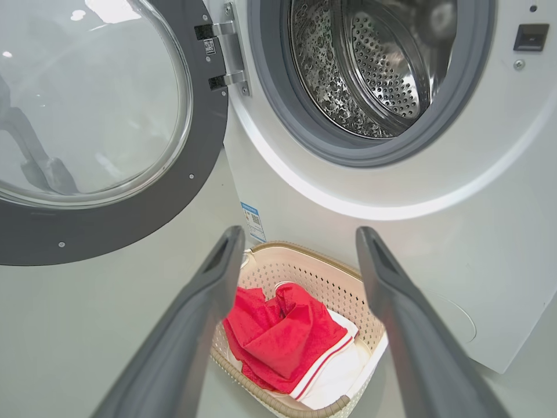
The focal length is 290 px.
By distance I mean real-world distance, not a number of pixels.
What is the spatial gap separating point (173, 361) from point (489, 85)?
339 mm

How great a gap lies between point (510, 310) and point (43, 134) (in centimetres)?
61.9

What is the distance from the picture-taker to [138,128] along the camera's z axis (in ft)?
1.365

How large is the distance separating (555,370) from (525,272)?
10.13 inches

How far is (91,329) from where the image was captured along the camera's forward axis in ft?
1.937

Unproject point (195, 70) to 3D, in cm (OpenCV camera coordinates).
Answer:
(-12.3, -20.5, 43.9)

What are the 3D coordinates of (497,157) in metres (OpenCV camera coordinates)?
(0.224, -0.053, 0.282)

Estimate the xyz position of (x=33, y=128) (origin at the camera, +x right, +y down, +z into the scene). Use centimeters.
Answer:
(-29.5, -9.7, 34.8)

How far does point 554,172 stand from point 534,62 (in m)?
0.097

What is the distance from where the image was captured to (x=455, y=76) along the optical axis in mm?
280

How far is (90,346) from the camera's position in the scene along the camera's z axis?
0.555 meters

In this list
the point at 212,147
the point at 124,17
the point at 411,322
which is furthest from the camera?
the point at 212,147

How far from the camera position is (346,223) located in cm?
45.6

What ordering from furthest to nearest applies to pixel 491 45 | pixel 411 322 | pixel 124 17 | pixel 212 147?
pixel 212 147 > pixel 124 17 > pixel 491 45 > pixel 411 322

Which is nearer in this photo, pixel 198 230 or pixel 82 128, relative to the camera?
pixel 82 128

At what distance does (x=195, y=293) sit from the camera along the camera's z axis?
80 mm

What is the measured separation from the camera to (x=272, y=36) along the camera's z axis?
0.433 meters

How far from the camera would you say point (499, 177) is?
0.276 metres

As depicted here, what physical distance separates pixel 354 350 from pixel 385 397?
0.082m

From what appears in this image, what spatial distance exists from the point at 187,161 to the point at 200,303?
425mm

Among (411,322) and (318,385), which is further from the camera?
(318,385)

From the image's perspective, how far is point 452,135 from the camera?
309 mm

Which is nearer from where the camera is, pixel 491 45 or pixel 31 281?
pixel 491 45
